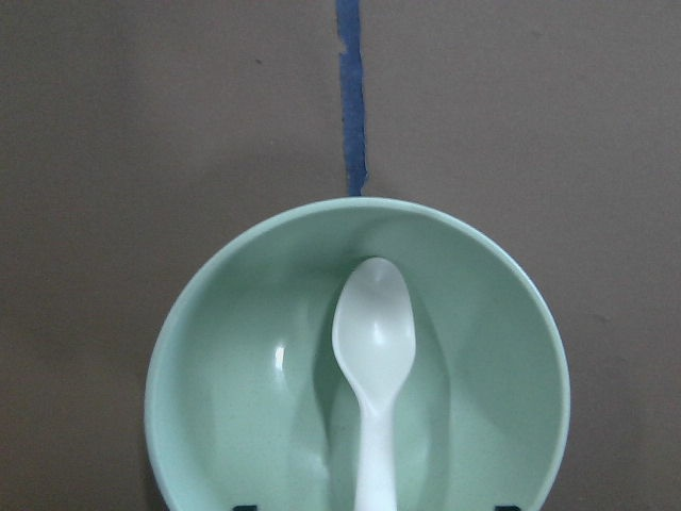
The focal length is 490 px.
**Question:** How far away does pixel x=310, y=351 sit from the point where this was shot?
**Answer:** roughly 20.6 centimeters

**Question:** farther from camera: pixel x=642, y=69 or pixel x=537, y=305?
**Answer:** pixel x=642, y=69

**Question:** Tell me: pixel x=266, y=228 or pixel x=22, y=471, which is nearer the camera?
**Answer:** pixel x=266, y=228

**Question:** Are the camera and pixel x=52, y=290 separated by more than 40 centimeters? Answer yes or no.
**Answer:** no

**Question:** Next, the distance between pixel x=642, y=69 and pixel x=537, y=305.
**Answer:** roughly 11.8 centimeters

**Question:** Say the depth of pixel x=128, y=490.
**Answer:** roughly 21.2 centimeters

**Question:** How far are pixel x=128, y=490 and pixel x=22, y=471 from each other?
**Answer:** roughly 4.4 centimeters

